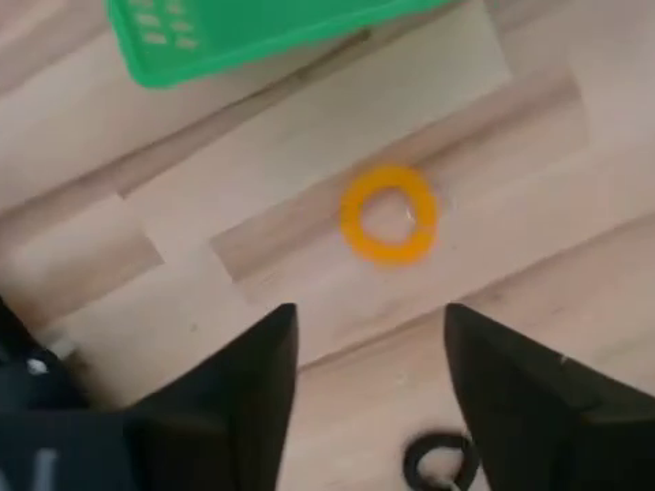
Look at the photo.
- distance from camera to the spot at pixel (x=422, y=289)?
- approx. 24.7 cm
- Estimate the camera's range to the spot at pixel (x=485, y=197).
- approx. 22.9 cm
- camera to the spot at pixel (x=551, y=437) longer than camera to the spot at pixel (x=381, y=411)? Return a boolean.
- false
- From where the camera stands, is the spot at pixel (x=430, y=246) or the spot at pixel (x=627, y=407) closer?
- the spot at pixel (x=627, y=407)
- Between the spot at pixel (x=551, y=437) and the spot at pixel (x=161, y=188), how far is it?
- approx. 21.9 cm
